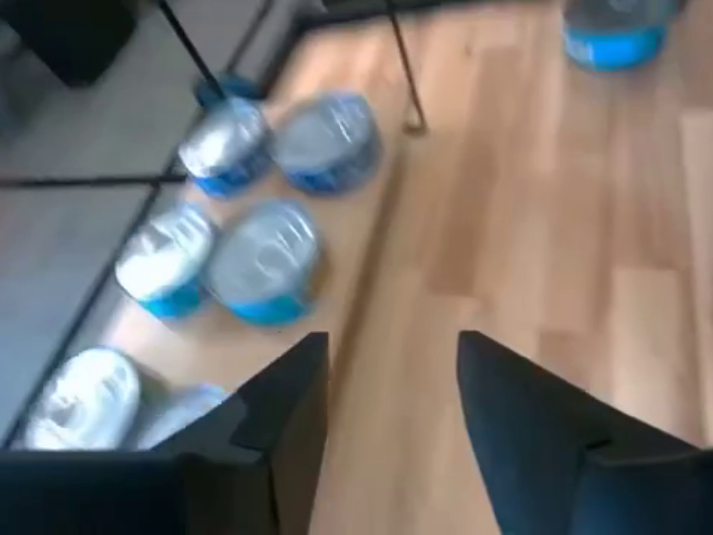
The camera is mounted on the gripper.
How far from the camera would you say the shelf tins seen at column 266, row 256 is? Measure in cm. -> I'd say 32.3 centimeters.
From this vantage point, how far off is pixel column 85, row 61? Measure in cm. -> That's 283.8 centimeters.
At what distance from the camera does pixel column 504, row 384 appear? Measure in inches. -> Roughly 3.2 inches.
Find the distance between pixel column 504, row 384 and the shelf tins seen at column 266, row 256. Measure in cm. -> approx 25.8 centimeters
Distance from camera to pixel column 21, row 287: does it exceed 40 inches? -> yes
